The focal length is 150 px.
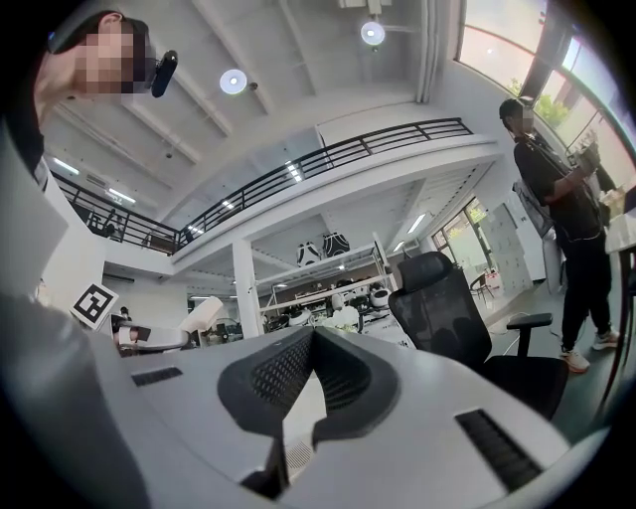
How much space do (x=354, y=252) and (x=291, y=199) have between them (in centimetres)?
122.8

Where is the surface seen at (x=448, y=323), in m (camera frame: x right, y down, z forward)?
(0.653, 0.355, 0.556)

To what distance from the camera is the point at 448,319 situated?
22.25 inches

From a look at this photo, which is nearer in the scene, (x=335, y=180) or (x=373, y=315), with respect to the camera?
(x=373, y=315)

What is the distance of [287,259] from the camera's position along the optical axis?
4.686m

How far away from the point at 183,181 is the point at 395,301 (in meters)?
6.705

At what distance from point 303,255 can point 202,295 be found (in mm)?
5137

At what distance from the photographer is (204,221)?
3088 millimetres

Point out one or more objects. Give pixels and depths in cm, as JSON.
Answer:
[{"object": "handset", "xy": [204, 313], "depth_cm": 20.9}]

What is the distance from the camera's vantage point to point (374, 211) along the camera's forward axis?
306.9 cm

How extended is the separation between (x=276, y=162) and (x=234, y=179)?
180.6 centimetres

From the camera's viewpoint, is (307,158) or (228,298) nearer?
(307,158)

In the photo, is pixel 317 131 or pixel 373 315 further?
pixel 317 131

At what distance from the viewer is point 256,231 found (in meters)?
2.293

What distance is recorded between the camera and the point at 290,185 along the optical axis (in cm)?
267.4

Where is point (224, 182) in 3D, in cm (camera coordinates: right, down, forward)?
(-359.5, -270.6, 500.1)

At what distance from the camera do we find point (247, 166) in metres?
4.710

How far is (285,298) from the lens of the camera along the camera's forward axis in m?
7.076
